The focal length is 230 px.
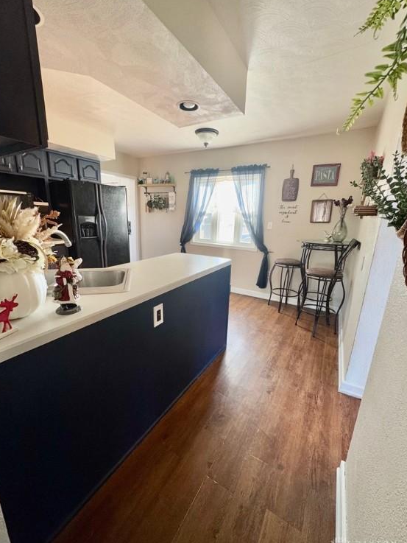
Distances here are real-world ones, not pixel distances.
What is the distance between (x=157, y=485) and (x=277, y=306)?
2.87 meters

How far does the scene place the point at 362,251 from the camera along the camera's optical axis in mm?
2214

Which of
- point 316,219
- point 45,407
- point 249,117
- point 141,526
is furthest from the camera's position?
point 316,219

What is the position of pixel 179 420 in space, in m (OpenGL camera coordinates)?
(-0.17, -1.03, -1.56)

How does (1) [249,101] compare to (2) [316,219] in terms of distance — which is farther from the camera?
(2) [316,219]

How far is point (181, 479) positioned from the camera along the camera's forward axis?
1211 millimetres

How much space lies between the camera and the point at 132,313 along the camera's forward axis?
119 centimetres

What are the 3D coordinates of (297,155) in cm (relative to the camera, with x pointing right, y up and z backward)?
(137, 169, -332)

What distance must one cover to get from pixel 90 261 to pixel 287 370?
2885 mm

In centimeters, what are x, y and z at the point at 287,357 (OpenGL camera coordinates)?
(85, -88, -231)

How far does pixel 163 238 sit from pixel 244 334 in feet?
9.48

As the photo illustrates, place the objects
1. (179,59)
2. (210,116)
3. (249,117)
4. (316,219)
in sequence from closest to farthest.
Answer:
(179,59) < (210,116) < (249,117) < (316,219)

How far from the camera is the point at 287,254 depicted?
143 inches

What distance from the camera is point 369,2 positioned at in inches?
47.1

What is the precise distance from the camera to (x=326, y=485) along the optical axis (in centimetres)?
121

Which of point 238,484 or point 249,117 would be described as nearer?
point 238,484

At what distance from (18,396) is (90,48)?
173cm

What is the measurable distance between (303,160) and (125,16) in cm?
291

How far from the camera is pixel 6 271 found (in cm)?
74

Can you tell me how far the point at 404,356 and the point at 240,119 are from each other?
2.88 m

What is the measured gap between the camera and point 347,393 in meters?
1.85

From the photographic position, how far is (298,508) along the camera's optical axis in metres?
1.11
